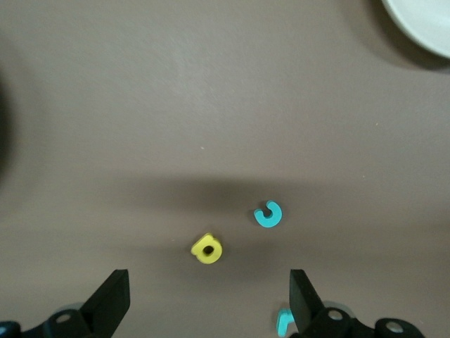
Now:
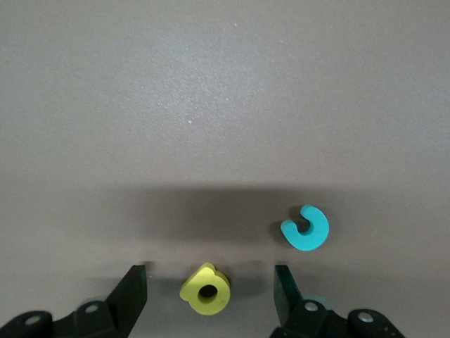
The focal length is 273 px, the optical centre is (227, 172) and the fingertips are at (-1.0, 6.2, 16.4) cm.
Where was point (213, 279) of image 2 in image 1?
[212, 242]
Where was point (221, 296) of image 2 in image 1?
[216, 252]
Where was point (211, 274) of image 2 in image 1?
[211, 239]
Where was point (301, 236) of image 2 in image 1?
[265, 219]
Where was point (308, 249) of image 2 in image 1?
[269, 226]
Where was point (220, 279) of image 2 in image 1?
[216, 242]
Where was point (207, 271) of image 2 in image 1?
[208, 237]
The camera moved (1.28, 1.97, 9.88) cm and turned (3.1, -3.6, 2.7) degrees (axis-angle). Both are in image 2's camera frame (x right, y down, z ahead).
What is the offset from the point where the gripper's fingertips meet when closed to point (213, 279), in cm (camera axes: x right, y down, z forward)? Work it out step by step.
In image 1: (212, 242)
Lens distortion: small
Corrected for the turn = (212, 242) rotated by (-3.1, 3.6, -2.7) degrees = (233, 258)
Disparity in y = 258 - 279 = -21 px
Pixels from centre = 258 - 172 = 86 px
Depth = (focal length * move down - pixels from centre * move ahead) / disparity = (273 * 1.97 - 86 * 9.88) / (-21) = (537.81 - 849.68) / (-21) = -311.87 / (-21) = 14.9 cm
Right of the camera = (x - centre x) * depth / focal length = (213 - 227) * 14.9 / 273 = -0.8 cm
Down from the camera = (y - centre y) * depth / focal length = (279 - 172) * 14.9 / 273 = 5.8 cm
Offset = (right, down, depth) - fingertips = (-0.8, 5.8, 14.9) - (-1.0, 6.2, 16.4) = (0.2, -0.4, -1.5) cm
If I closed now, would that point be between the fingertips? yes
